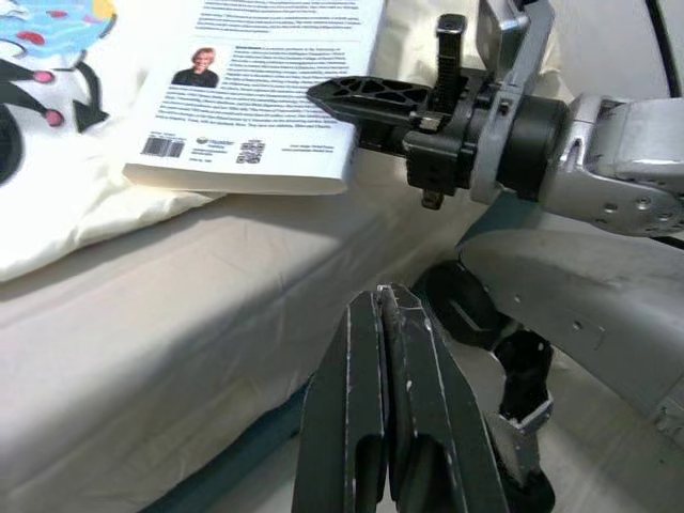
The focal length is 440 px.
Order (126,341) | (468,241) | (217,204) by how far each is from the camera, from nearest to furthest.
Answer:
(126,341)
(217,204)
(468,241)

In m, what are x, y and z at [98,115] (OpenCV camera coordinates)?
(-0.151, -0.086, 0.266)

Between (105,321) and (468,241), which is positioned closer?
(105,321)

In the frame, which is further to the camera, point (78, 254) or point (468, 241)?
point (468, 241)

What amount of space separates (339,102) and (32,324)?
19.7cm

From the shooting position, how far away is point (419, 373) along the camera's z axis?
0.074 m

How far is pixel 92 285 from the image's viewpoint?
0.782 ft

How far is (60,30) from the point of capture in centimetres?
28.8

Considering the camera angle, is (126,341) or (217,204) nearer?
(126,341)

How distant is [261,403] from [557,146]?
0.263 m

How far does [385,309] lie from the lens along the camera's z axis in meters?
0.094

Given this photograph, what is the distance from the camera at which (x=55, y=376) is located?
218mm

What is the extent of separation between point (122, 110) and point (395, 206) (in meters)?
0.188

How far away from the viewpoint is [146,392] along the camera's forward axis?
0.236 metres

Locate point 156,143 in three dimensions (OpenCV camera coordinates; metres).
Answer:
(-0.112, -0.067, 0.258)

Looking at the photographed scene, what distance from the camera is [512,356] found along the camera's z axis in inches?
16.64

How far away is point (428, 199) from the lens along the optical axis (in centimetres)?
24.8

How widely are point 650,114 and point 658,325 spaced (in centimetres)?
12.5

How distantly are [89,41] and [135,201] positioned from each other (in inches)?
4.97

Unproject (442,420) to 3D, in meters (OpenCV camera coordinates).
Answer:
(0.015, 0.025, 0.068)

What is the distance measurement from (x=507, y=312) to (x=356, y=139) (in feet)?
0.667

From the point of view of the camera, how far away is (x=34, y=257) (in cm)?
22.6

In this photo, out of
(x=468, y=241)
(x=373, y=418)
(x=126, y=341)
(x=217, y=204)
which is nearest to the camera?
(x=373, y=418)
